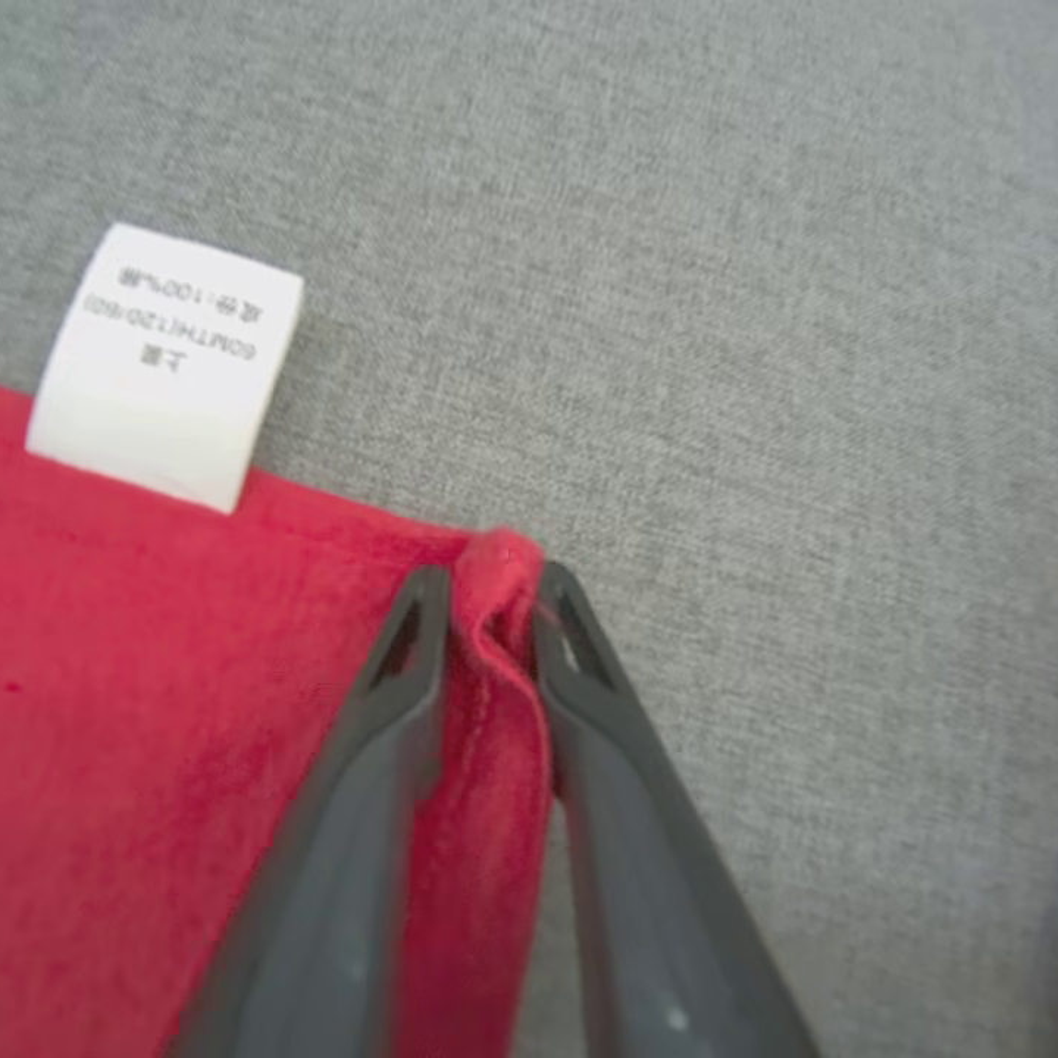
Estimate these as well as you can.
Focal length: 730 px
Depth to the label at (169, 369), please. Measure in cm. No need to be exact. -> 9 cm
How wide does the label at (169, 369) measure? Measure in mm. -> 26 mm
